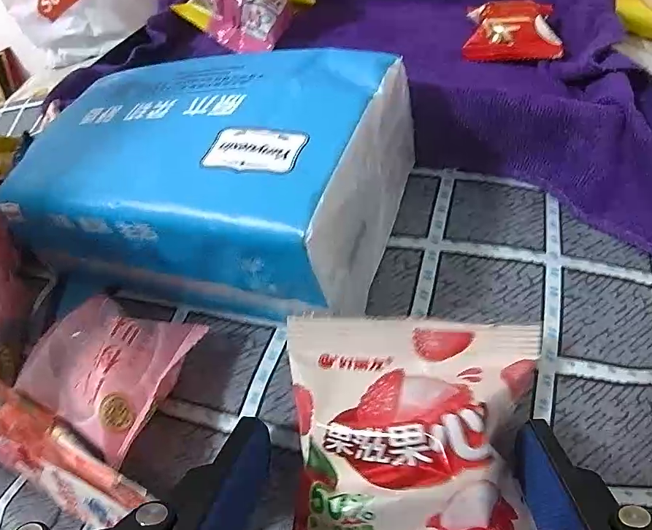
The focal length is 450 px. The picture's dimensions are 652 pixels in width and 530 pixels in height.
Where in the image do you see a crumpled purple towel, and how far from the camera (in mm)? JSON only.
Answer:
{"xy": [530, 120], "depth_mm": 144}

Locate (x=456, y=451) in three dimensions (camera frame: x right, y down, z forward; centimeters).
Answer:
(2.8, 4.1, 9.1)

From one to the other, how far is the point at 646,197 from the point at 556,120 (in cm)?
4.4

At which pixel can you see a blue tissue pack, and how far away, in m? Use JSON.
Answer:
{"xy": [208, 179], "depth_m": 0.112}

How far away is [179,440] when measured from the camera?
127 millimetres

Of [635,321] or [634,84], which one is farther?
[634,84]

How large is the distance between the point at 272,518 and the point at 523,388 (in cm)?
7.5

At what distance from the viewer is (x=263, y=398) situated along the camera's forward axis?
0.429ft

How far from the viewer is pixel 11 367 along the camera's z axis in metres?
0.153

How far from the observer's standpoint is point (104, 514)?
99mm

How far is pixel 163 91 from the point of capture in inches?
5.77

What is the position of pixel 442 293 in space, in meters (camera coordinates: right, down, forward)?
(0.037, 0.009, 0.141)

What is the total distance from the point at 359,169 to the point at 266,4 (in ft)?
0.662

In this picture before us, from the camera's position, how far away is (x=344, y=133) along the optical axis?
113 millimetres

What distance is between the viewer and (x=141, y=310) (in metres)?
0.165

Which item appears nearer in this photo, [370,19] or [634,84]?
[634,84]

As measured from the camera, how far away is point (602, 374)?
112 millimetres

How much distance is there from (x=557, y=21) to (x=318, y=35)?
158 millimetres
